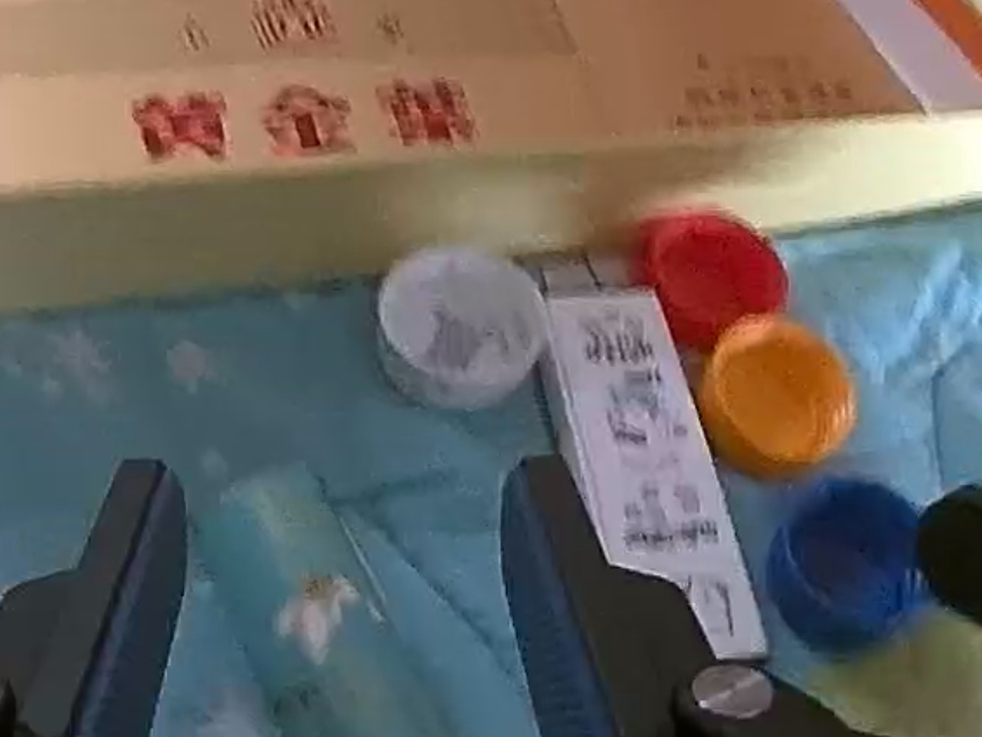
Reply with right or left: which side of the white lid is the orange cap at (772, 390) on in the image?
=> right
Is the white lid narrower than a width of 0.07m?
=> yes
